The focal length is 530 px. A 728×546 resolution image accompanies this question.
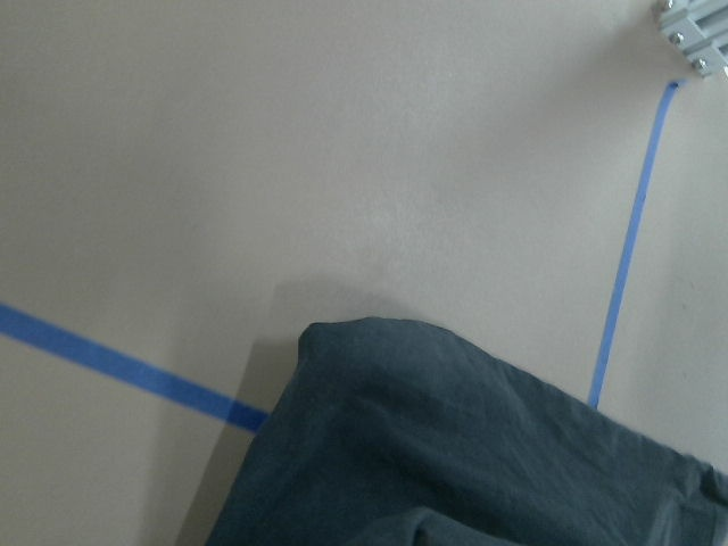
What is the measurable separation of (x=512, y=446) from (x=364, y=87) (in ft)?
0.693

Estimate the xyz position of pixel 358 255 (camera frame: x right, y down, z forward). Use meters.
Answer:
(-0.003, -0.010, 0.268)

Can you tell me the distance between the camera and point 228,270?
23.6 centimetres

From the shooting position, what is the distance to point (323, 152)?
0.868 feet

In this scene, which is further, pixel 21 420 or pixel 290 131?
pixel 290 131

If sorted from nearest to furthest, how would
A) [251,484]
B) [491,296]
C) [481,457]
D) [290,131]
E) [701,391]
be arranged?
[251,484] → [290,131] → [481,457] → [491,296] → [701,391]

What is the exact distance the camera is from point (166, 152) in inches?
9.00

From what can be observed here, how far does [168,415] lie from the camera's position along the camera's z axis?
21.8cm

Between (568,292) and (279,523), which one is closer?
(279,523)

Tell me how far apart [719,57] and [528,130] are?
0.200m

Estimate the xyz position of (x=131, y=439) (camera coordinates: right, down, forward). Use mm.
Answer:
(-93, 65, 211)

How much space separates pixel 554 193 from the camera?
13.41 inches

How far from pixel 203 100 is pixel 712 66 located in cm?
40.0

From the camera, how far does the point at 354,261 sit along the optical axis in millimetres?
267

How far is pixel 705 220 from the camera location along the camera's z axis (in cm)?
42.0

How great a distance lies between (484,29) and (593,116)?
0.103 metres

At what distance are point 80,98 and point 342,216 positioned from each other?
0.407 feet

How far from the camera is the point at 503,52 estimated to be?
1.084 ft

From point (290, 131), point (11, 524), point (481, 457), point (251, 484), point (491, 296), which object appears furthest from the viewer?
point (491, 296)

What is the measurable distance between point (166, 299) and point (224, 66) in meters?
0.111

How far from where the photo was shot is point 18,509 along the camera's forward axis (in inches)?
7.52

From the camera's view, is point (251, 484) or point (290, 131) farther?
point (290, 131)

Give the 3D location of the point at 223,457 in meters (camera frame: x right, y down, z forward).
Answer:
(-0.061, 0.078, 0.227)
